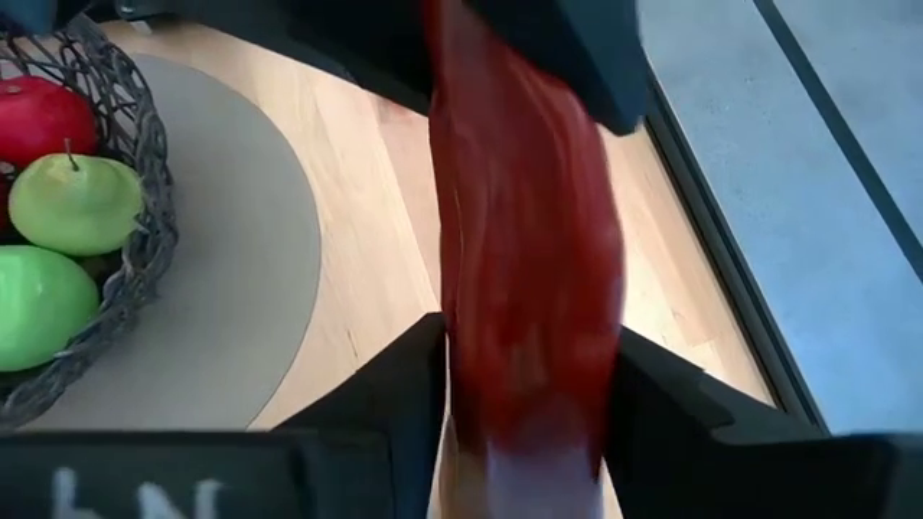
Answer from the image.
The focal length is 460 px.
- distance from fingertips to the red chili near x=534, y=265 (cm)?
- About 3.8 centimeters from the red chili near x=534, y=265.
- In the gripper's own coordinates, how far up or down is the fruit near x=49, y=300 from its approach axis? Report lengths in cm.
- Shift 7.0 centimeters down.
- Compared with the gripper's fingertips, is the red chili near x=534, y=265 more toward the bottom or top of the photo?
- The red chili near x=534, y=265 is nearer the top of the photo than the gripper's fingertips.
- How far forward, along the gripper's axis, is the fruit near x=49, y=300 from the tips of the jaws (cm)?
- 16.3 centimeters forward.
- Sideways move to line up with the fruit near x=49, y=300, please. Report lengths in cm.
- It comes to 27.1 centimeters left.
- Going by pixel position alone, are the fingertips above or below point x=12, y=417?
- In the image, the fingertips are above point x=12, y=417.
